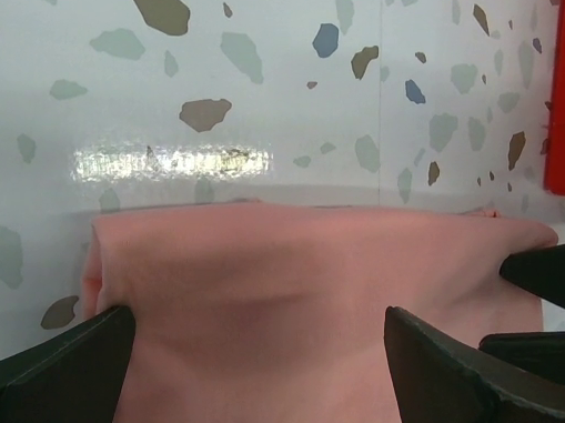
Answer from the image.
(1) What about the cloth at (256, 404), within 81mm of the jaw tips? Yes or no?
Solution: yes
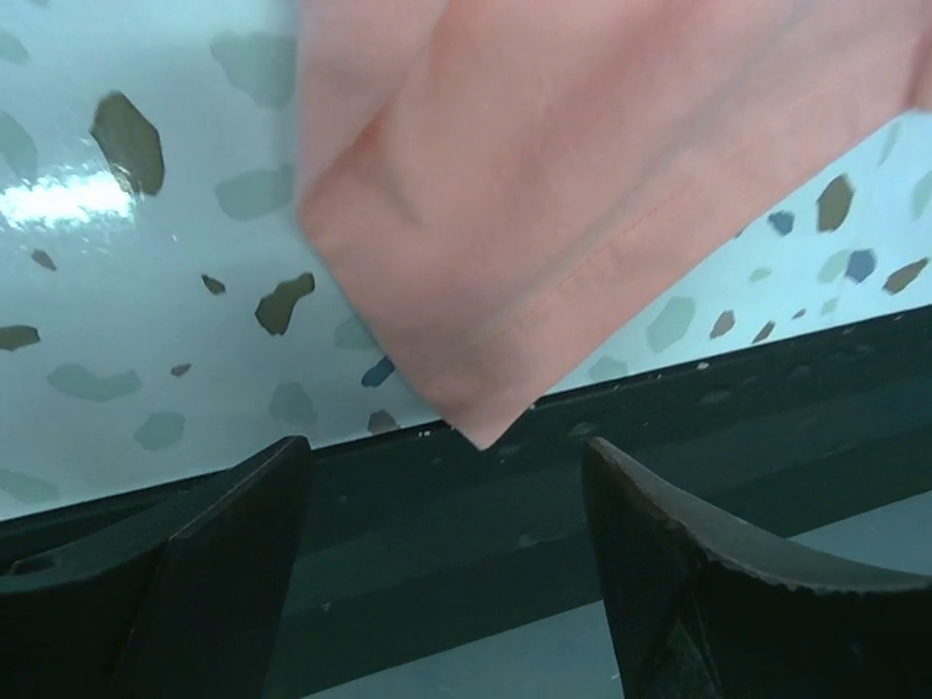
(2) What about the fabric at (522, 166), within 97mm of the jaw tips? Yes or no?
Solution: yes
